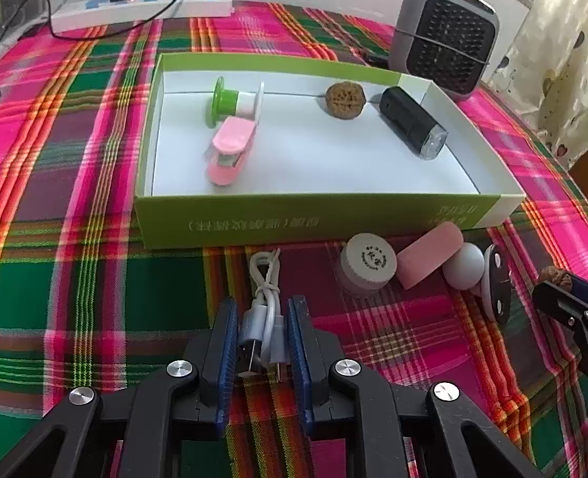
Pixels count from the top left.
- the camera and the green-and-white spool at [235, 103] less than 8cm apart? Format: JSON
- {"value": false}
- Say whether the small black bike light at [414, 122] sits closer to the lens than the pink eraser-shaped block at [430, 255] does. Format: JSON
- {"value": false}
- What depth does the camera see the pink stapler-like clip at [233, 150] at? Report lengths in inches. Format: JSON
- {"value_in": 6.0}
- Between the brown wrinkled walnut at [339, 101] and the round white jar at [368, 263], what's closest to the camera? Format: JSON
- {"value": "round white jar"}
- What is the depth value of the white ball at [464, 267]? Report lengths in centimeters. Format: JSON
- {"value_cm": 15.5}
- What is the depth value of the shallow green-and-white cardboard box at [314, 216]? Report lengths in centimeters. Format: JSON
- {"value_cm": 14.3}
